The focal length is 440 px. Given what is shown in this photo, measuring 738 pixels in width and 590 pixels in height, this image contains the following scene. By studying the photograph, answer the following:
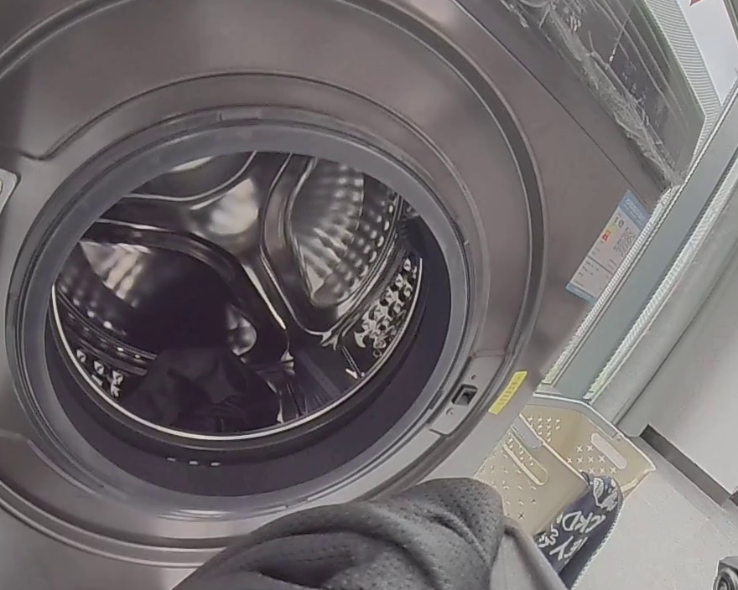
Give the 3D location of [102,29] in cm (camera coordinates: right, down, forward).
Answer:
(-12.7, -11.8, 17.0)

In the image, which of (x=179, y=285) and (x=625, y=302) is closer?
(x=179, y=285)

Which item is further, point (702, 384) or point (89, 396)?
point (702, 384)

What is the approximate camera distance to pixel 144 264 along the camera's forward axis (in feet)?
1.709

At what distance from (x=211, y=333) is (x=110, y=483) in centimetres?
32.2

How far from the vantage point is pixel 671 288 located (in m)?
1.767

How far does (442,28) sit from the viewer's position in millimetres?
217

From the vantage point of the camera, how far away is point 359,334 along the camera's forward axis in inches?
25.82

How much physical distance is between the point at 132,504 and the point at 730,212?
2.333 m

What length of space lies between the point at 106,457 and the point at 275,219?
33.8cm

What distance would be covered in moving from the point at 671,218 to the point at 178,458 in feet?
6.817

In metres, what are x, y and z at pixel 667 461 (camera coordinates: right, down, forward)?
(1.513, 0.896, 1.839)

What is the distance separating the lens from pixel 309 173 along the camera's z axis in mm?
540

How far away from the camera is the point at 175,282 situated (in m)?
0.546

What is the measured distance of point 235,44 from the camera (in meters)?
0.197

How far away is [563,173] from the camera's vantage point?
0.300m

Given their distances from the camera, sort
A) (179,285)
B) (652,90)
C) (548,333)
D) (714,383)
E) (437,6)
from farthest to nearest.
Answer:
(714,383) → (179,285) → (548,333) → (652,90) → (437,6)

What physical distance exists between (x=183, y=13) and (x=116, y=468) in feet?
0.960

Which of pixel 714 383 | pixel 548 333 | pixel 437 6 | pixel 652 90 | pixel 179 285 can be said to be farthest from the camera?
pixel 714 383

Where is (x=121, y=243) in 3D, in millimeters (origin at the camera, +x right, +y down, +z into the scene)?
(-296, -59, 497)

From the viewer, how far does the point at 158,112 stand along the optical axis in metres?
0.200

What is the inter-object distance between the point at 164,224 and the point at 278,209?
5.32 inches

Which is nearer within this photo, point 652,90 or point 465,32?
point 465,32
